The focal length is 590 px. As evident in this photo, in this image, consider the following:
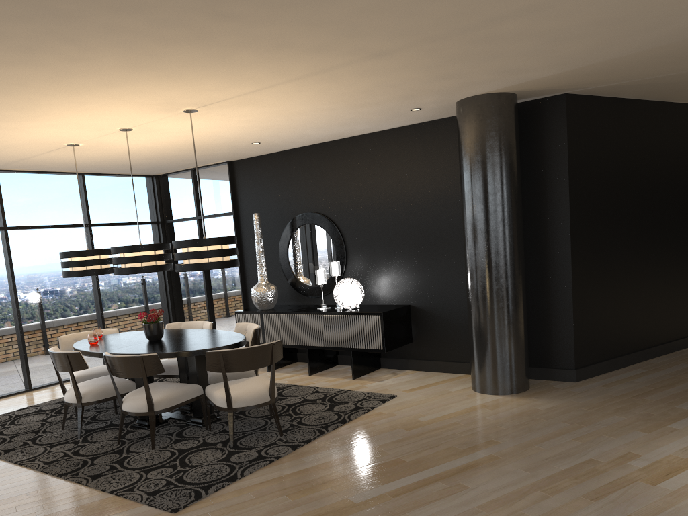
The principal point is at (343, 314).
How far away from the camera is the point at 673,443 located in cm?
409

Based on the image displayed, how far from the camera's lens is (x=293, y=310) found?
712cm

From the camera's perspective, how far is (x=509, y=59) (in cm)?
419

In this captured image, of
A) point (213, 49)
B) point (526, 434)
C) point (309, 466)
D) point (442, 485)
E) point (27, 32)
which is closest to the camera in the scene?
point (27, 32)

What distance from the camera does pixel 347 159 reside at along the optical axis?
696 cm

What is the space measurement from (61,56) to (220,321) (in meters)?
5.53

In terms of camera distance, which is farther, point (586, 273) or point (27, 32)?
point (586, 273)

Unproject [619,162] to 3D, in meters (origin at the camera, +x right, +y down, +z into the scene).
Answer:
(2.77, -1.53, 5.96)

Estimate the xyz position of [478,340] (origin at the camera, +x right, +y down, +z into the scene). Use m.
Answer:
(1.28, 0.25, 5.61)

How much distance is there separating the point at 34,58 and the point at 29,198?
15.3ft

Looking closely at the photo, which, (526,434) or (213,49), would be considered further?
(526,434)

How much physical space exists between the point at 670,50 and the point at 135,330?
731cm

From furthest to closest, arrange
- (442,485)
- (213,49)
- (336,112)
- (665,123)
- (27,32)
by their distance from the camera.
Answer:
1. (665,123)
2. (336,112)
3. (442,485)
4. (213,49)
5. (27,32)

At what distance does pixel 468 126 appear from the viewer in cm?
535

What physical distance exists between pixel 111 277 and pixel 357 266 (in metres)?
3.67

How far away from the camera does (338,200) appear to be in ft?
23.3

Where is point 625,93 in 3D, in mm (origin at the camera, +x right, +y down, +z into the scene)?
(2712, -2134, 5706)

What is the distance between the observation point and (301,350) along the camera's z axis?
7837mm

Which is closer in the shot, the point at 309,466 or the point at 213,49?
the point at 213,49

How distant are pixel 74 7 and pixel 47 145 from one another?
11.9 ft

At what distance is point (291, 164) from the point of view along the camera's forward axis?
7.45m

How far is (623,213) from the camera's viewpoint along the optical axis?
6.05 m

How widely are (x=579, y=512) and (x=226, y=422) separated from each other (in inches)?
125
